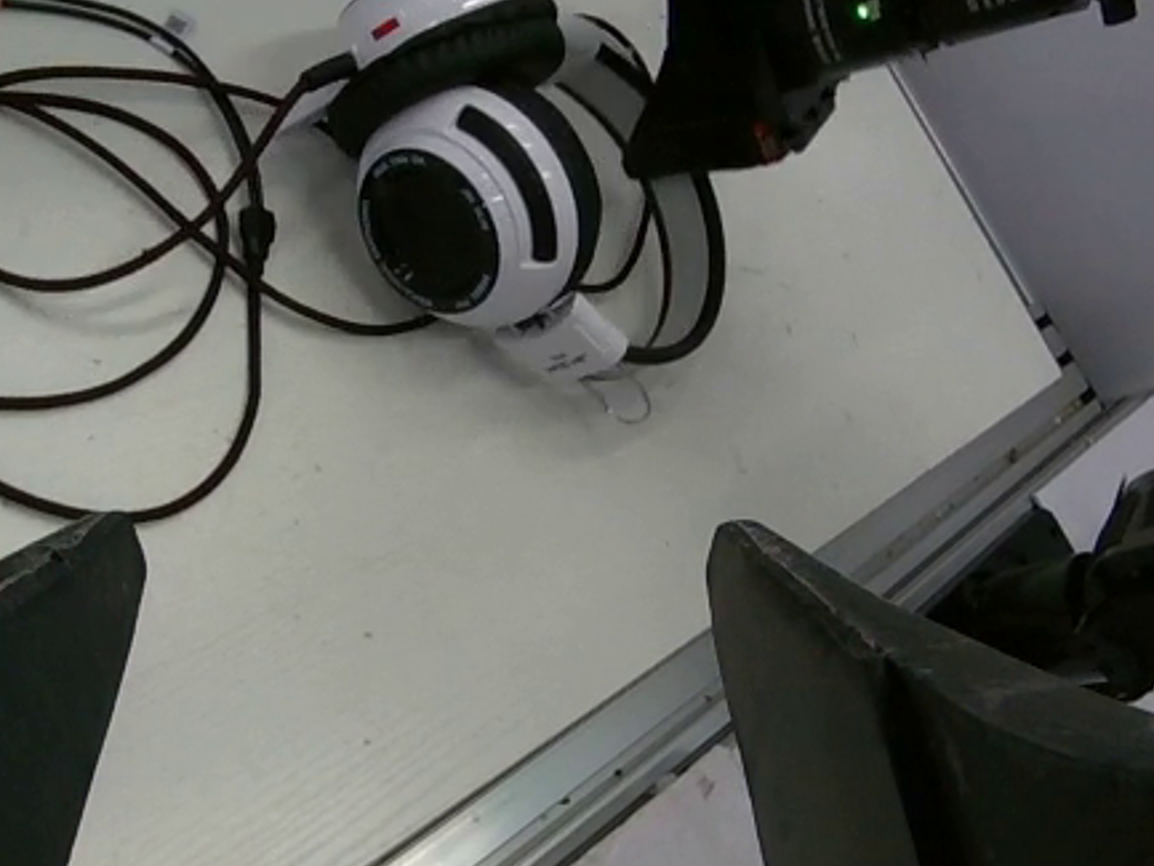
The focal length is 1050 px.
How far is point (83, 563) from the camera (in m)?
0.130
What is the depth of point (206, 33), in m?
0.440
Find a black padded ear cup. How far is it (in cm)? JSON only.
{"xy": [510, 41], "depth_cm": 38.4}
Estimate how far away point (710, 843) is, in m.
0.424
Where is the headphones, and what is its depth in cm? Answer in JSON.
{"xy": [481, 193], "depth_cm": 36.6}
